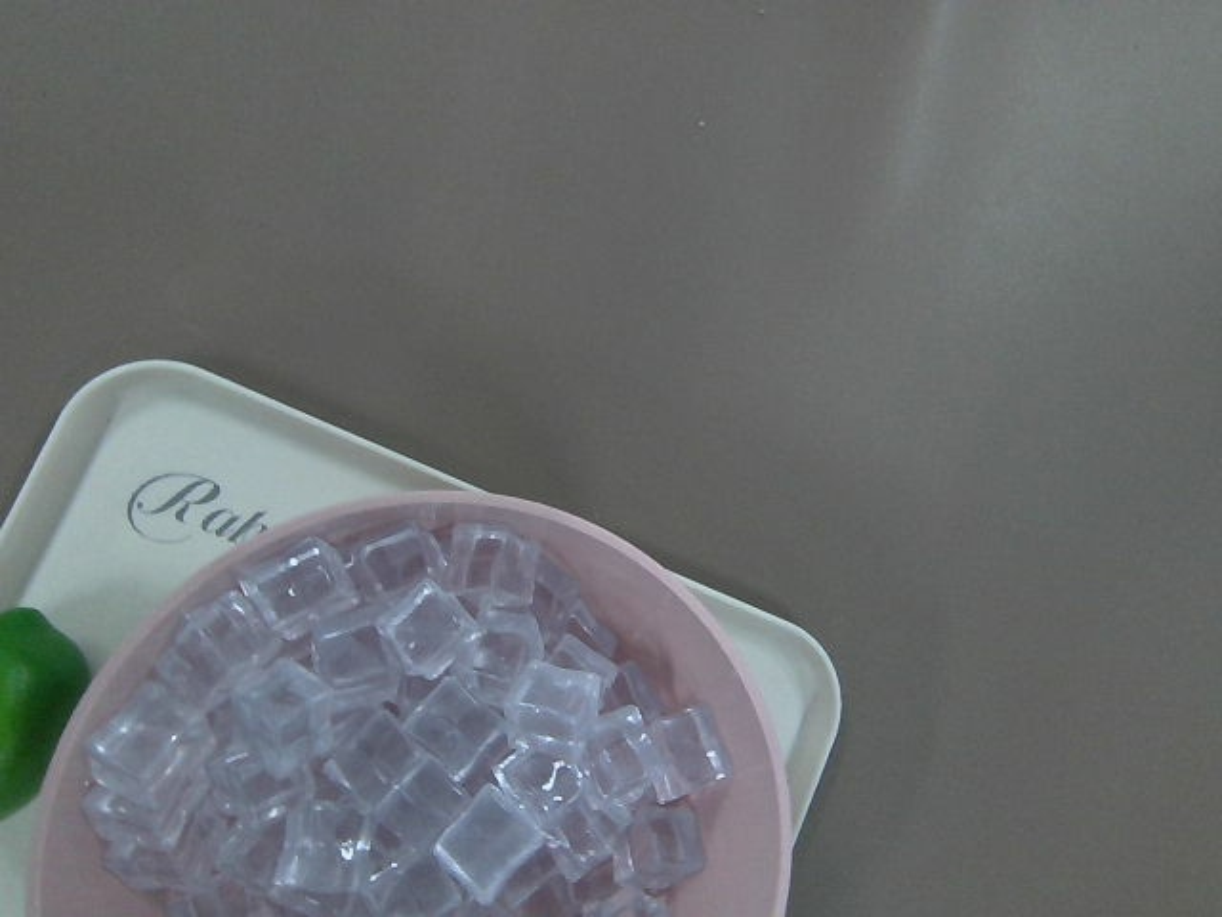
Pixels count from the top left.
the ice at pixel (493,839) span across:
0.025 m.
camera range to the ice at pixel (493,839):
0.257 m.
